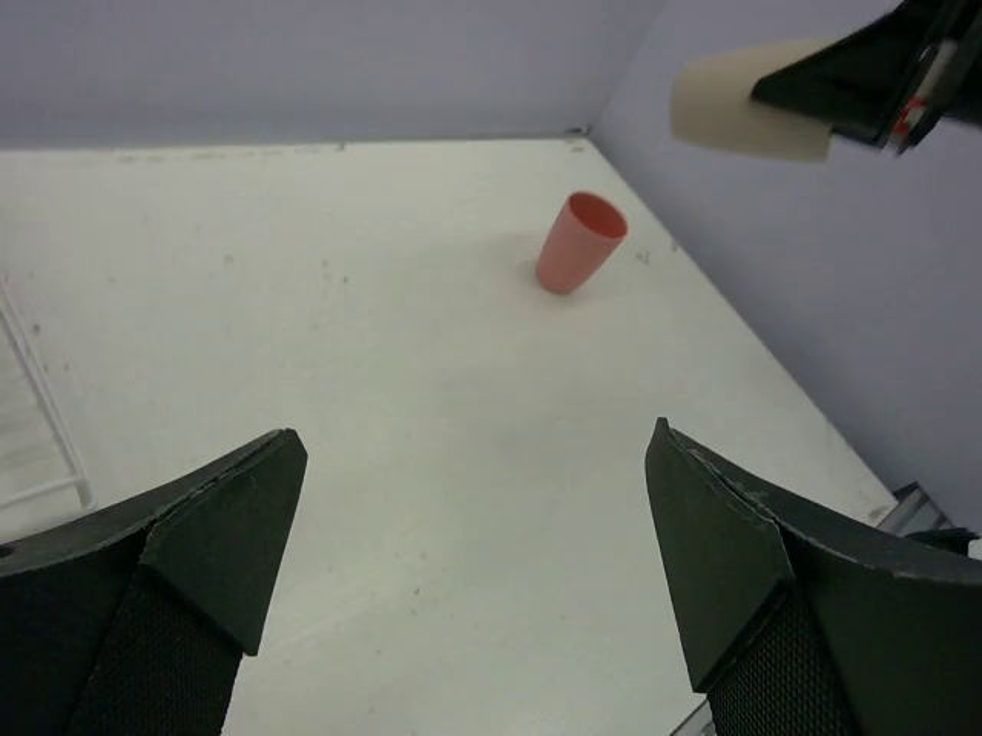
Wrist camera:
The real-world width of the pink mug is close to 6.6 cm.
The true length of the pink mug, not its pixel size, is 11.8 cm.
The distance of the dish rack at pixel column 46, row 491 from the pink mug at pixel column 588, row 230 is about 51.4 cm.
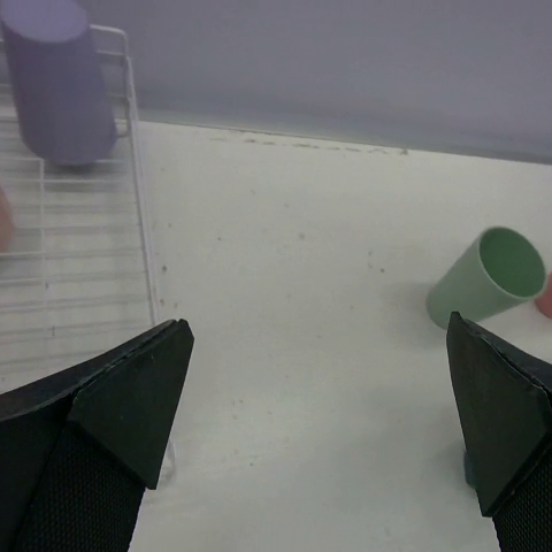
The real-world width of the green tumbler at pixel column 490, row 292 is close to 7.7 cm.
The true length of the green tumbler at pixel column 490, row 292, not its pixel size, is 13.3 cm.
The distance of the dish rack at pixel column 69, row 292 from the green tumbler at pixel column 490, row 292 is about 41.2 cm.
